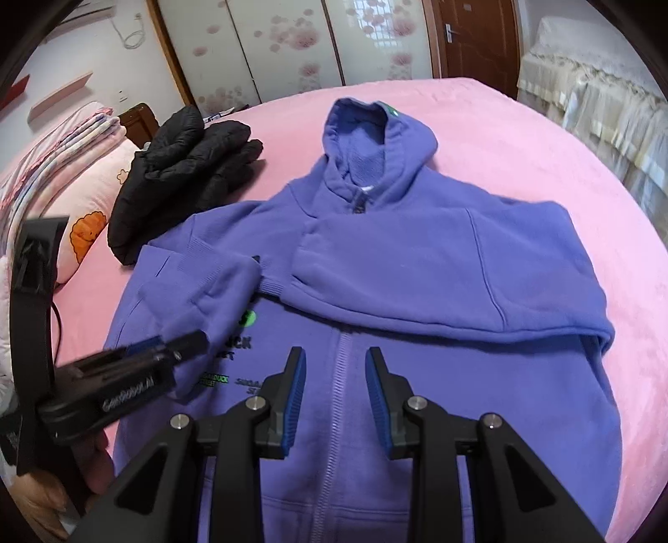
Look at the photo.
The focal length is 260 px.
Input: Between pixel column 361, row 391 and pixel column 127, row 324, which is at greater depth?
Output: From the camera's viewpoint, the farther of pixel column 361, row 391 and pixel column 127, row 324 is pixel column 127, row 324.
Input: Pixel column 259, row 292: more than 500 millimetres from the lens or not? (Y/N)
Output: N
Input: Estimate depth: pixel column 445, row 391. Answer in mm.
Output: The distance between the lens and pixel column 445, row 391 is 156 millimetres.
